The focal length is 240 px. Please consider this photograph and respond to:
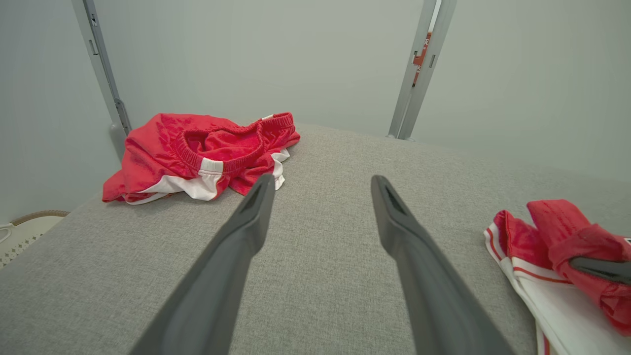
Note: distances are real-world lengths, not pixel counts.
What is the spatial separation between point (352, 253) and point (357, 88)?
2.082 feet

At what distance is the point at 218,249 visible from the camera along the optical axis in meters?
0.070

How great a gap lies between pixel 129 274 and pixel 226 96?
2.428 feet

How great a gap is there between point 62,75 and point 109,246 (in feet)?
1.830

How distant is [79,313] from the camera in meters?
0.180

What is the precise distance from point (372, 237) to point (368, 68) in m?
0.616

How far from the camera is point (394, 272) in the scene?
22.6 centimetres

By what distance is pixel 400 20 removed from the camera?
653 mm

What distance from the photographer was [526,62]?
0.650 metres

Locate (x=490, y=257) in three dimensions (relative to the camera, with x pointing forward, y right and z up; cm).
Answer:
(24.7, 18.5, -9.3)

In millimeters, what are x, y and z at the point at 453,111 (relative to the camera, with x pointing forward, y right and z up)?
(756, 439, 183)

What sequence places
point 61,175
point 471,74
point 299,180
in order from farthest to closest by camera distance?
point 471,74, point 61,175, point 299,180

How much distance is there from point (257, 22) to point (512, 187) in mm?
748

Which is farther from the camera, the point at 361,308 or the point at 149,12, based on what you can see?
the point at 149,12

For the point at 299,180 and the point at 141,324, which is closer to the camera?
the point at 141,324

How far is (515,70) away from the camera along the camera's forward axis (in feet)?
2.183

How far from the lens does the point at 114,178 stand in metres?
0.271

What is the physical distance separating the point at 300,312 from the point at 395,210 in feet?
0.512

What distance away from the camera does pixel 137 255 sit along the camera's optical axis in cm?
22.3

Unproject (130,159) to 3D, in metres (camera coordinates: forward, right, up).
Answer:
(0.276, -0.216, 0.011)

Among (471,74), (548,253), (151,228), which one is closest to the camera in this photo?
(548,253)

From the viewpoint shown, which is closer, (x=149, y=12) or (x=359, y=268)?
(x=359, y=268)

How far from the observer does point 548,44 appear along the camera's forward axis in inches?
24.31
